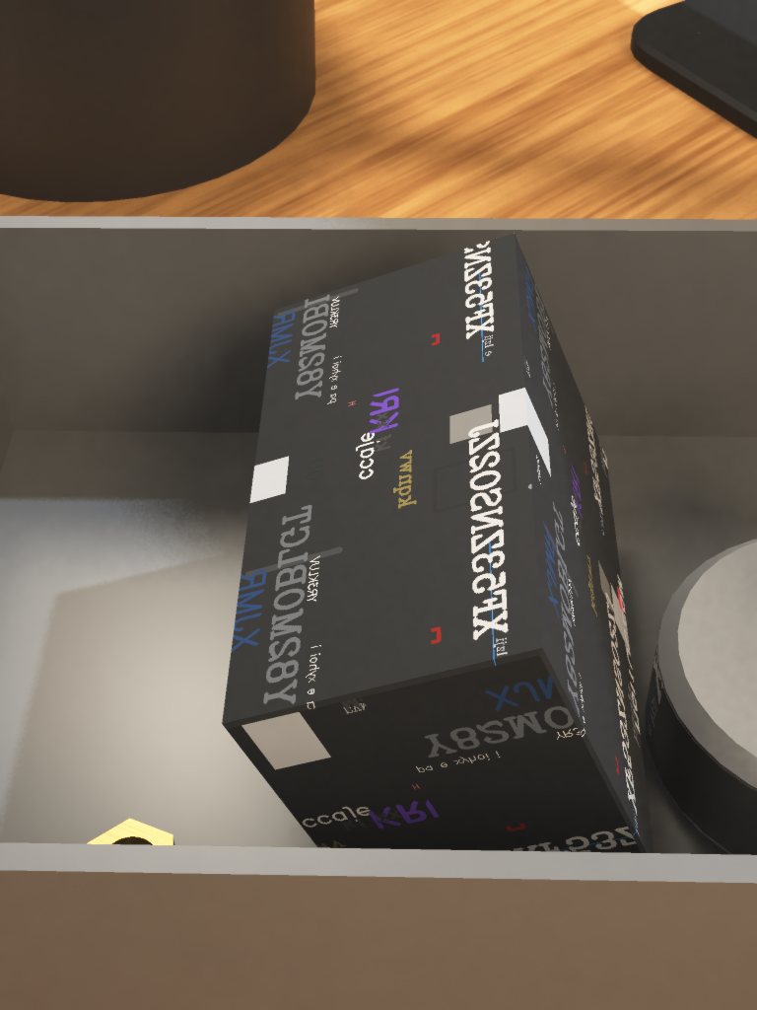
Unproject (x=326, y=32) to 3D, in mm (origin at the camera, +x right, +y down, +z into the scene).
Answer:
(-22, -201, 631)

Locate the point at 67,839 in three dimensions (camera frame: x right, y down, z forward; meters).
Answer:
(-0.072, 0.077, 0.343)

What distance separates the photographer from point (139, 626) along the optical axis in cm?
39.0

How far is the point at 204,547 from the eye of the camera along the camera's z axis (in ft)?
1.34

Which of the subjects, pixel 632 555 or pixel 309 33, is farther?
pixel 309 33

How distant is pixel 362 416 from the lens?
1.067 feet

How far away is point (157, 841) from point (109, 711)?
4.9cm

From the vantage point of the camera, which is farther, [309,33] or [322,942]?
[309,33]

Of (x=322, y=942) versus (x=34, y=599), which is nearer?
(x=322, y=942)

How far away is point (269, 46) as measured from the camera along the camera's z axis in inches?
21.06

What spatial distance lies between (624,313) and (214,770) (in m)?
0.17

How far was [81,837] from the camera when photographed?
13.54 inches

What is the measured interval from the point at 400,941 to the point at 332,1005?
0.091 feet

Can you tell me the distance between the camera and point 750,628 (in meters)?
0.34

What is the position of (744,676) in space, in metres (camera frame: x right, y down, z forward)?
(0.081, 0.038, 0.331)

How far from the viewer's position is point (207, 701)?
14.63 inches

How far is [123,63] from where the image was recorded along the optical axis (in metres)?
0.50

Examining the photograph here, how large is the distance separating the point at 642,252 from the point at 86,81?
216mm

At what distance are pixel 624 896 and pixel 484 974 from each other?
0.04m

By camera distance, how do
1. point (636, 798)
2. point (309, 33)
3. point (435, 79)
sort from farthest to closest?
1. point (435, 79)
2. point (309, 33)
3. point (636, 798)

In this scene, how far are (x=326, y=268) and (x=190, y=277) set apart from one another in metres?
0.04

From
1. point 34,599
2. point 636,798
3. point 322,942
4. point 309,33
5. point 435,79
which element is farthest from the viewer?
point 435,79

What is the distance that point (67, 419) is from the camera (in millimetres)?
442
